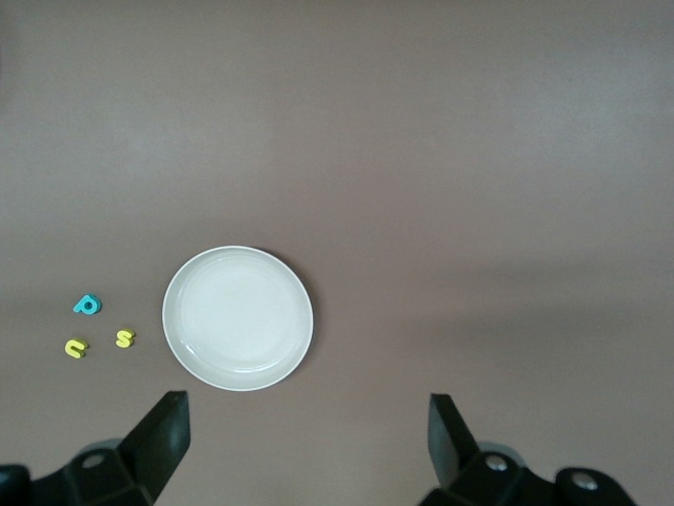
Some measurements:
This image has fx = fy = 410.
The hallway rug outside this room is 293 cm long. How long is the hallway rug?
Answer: The hallway rug is 293 cm long.
Could you estimate how far the empty beige plate near 238,318 is from the camera? No need to be exact. Reply in plain English.
Answer: Seen from the camera, the empty beige plate near 238,318 lies at a depth of 22 inches.
So how far away from us is the spot at 273,397 in this picture? No need to be exact. Reply in plain English.
Answer: The scene depth at the spot at 273,397 is 23 inches.
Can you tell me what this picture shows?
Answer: A white plate and three small colourful letter-shaped pieces sit on a plain greyish-brown surface, with two black gripper fingers at the bottom edge.
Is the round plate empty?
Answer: Yes, it's empty.
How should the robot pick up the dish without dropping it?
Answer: Grip it gently by the rim.
